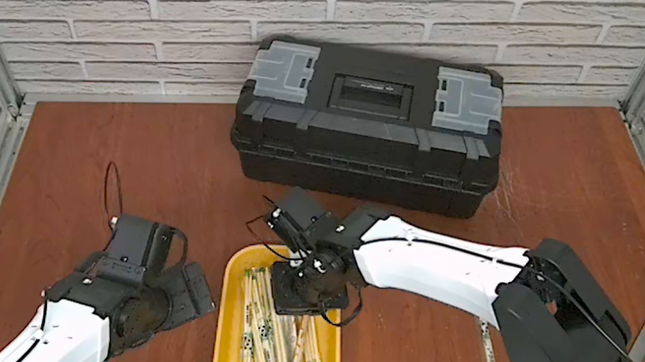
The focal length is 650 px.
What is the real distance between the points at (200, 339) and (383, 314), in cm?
26.9
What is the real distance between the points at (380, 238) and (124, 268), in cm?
26.7
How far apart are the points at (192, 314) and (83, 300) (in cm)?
20.3
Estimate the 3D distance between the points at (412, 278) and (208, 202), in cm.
51.8
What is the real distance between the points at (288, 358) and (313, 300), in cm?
11.4
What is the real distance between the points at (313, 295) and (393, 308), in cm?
19.9
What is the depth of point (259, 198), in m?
1.094
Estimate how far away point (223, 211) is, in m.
1.086
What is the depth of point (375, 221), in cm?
70.1
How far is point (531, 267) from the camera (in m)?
0.570
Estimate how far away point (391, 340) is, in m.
0.936
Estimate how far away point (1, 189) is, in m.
1.120
